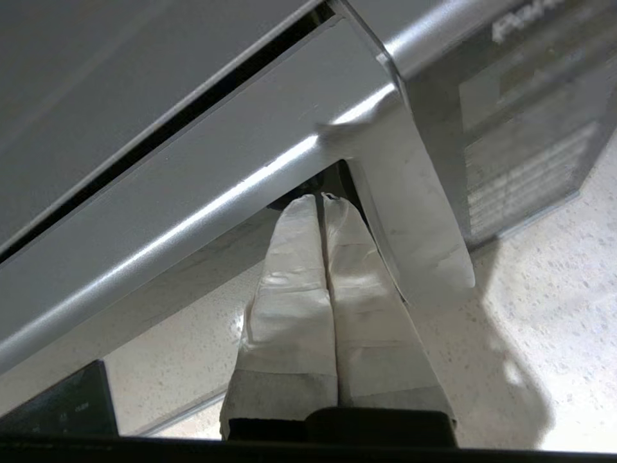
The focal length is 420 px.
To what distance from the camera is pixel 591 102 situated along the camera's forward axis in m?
0.173

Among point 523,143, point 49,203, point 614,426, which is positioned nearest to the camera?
point 49,203

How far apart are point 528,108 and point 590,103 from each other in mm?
40

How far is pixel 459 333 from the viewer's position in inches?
12.66

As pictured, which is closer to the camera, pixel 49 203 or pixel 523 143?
pixel 49 203

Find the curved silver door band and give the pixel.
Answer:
(412, 213)

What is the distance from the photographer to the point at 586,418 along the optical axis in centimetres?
28.2

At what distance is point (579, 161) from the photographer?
0.238m

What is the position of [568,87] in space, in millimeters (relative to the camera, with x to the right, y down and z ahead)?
(91, -51, 152)

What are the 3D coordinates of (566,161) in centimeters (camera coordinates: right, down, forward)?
(13.6, -3.7, 22.8)

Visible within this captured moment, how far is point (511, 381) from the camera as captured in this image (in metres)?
0.301

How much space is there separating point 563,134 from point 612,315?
0.542 ft

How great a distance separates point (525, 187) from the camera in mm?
236

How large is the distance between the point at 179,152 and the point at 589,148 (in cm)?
21.4

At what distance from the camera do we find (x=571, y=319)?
0.971ft

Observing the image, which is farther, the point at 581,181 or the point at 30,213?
the point at 581,181

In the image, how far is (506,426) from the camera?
0.973 feet

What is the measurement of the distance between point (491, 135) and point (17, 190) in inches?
6.41
